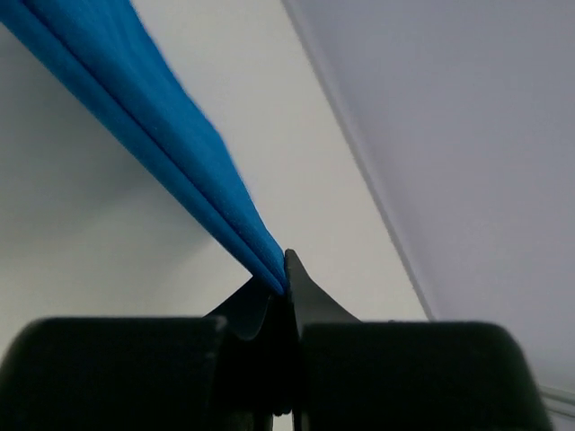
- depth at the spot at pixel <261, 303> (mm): 89
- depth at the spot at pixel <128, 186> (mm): 262
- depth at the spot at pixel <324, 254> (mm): 410
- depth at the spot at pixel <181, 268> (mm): 290
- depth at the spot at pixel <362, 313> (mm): 457
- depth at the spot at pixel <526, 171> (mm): 358
